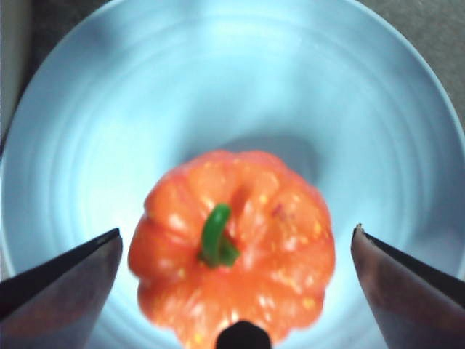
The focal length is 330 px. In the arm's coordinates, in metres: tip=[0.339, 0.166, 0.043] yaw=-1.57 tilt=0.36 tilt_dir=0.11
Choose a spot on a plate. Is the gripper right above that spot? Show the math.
Plate: at (155, 83)
Going straight down, the gripper lands at: (238, 236)
Offset right in the picture ≈ -0.041 m
Offset up in the picture ≈ 0.068 m
Picture right, in the arm's axes = (cos(yaw), sin(yaw)) = (cos(-1.57), sin(-1.57)) = (0.001, -1.000)
Picture up, in the arm's axes = (-sin(yaw), cos(yaw)) = (1.000, 0.001)
Move = offset right · picture right + offset up · picture up = -0.041 · (0.001, -1.000) + 0.068 · (1.000, 0.001) = (0.068, 0.041) m
Goal = tip + move = (0.339, 0.166) + (0.068, 0.041) = (0.407, 0.207) m
Distance to move = √(0.068² + 0.041²) = 0.079 m
Lined up (within 0.02 m)? 0.079 ≥ 0.02, so no
